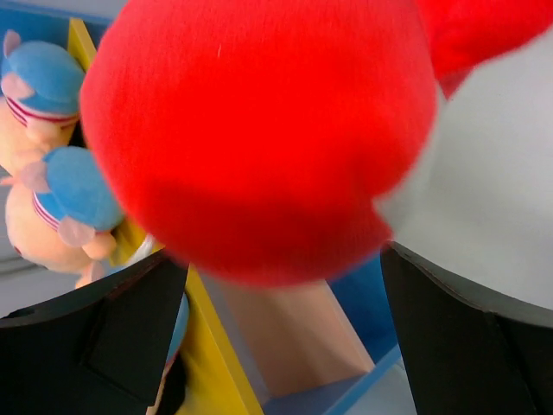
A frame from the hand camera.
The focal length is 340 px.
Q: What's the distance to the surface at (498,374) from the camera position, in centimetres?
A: 6.7
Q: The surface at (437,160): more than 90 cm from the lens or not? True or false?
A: False.
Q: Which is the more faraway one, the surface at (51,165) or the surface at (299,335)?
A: surface at (299,335)
